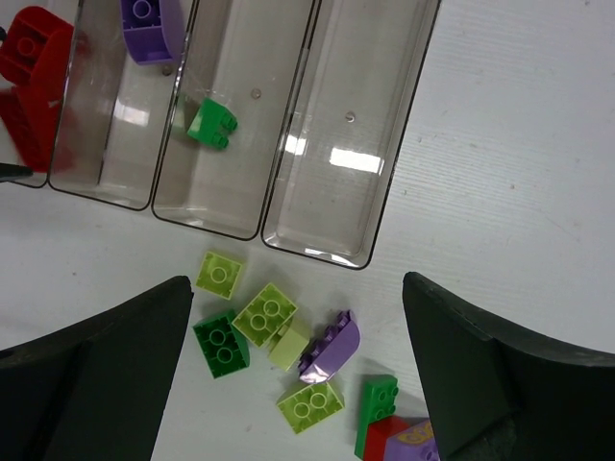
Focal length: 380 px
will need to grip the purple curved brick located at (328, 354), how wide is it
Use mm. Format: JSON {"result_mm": 25}
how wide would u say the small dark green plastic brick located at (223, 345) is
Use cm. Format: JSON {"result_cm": 3}
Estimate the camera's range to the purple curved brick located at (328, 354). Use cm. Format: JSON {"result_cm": 29}
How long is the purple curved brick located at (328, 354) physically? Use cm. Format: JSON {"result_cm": 6}
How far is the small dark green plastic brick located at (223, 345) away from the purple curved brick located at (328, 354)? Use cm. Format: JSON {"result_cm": 9}
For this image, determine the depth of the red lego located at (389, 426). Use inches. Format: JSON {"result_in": 12}
